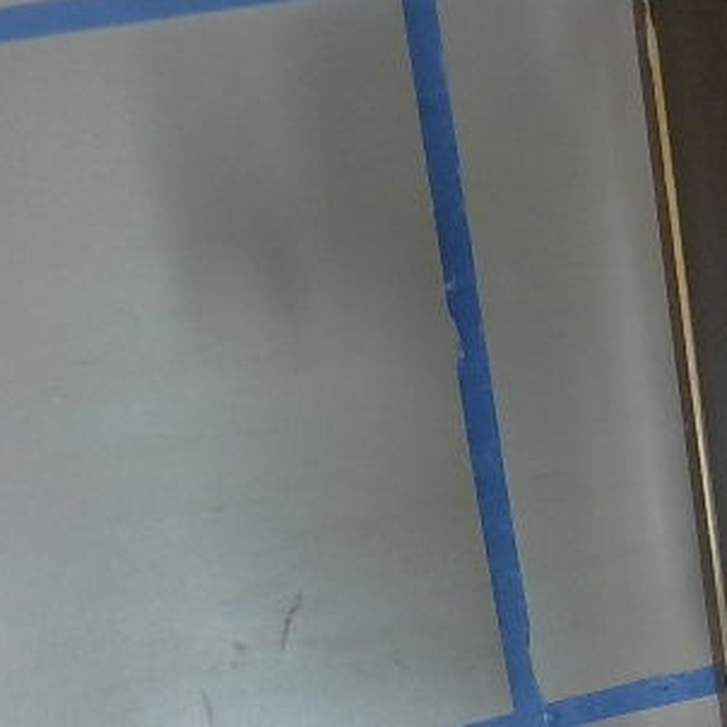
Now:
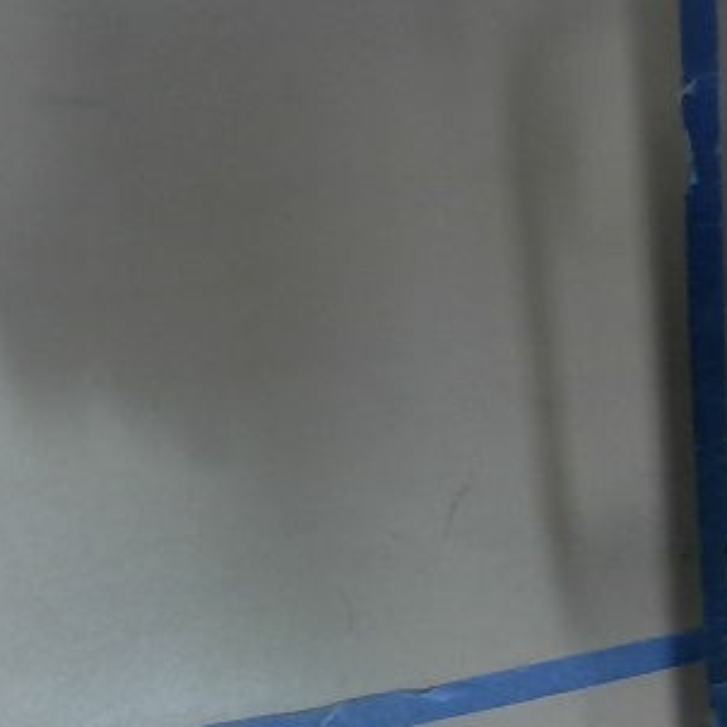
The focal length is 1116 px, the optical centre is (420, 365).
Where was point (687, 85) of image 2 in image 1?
[449, 283]
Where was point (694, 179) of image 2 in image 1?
[462, 354]
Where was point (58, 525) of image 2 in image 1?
out of view
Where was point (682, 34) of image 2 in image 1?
[439, 246]
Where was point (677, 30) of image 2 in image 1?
[435, 243]
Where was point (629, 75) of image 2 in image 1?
[399, 280]
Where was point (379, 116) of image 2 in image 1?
[201, 328]
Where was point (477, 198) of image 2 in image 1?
[285, 383]
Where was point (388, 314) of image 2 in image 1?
[222, 475]
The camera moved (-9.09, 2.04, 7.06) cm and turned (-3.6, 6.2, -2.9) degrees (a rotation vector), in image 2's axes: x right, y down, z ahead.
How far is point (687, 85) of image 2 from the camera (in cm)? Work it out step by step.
Match in image 1: (449, 283)
Lens distortion: small
Corrected for the turn = (449, 283) rotated by (3.6, -6.2, 2.9) degrees = (334, 210)
Shift in x = 334 - 687 = -353 px
Pixels from centre = 334 - 420 = -86 px
Depth = (focal length × move right - pixels from centre × move ahead) / shift = (1116 × (-9.09) - (-86) × 7.06) / (-353) = (-10144.44 - (-607.16)) / (-353) = -9537.28 / (-353) = 27.0 cm
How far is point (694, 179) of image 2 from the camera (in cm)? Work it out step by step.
Match in image 1: (462, 354)
Lens distortion: small
Corrected for the turn = (462, 354) rotated by (3.6, -6.2, 2.9) degrees = (343, 283)
Shift in x = 343 - 694 = -351 px
Pixels from centre = 343 - 420 = -77 px
Depth = (focal length × move right - pixels from centre × move ahead) / shift = (1116 × (-9.09) - (-77) × 7.06) / (-351) = (-10144.44 - (-543.62)) / (-351) = -9600.82 / (-351) = 27.4 cm
